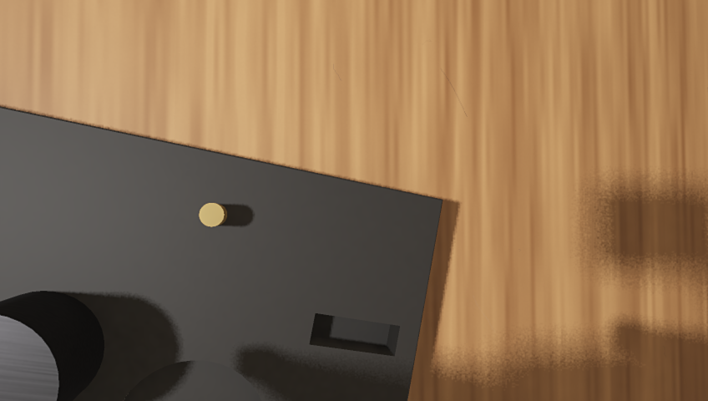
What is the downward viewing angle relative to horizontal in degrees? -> 79 deg
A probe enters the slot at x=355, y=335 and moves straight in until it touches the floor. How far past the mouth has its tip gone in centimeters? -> 1 centimeter
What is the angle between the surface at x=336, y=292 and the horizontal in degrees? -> 0 deg
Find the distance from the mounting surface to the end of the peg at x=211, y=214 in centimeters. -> 1 centimeter
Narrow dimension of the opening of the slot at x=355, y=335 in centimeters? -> 1 centimeter
